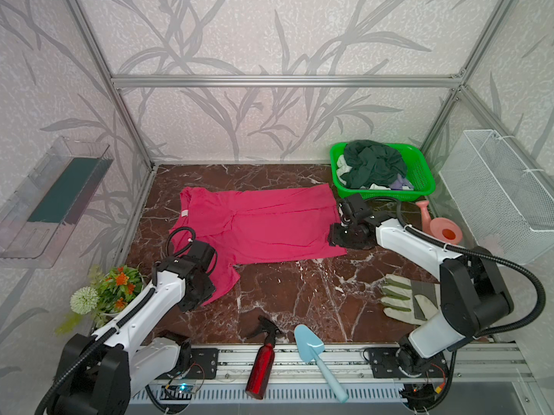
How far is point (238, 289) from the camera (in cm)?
88.6
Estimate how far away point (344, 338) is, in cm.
79.5
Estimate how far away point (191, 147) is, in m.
1.22
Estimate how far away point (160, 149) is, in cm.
123.1
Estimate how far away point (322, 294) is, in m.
0.88
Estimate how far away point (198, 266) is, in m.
0.64
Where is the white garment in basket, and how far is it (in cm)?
(343, 167), 118.6 cm
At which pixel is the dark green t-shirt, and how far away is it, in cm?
(372, 162), 106.5 cm
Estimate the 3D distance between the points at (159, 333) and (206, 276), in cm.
17.5
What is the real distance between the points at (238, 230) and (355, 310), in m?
0.46
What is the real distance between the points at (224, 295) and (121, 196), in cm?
56.7
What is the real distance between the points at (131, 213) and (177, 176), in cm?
23.5
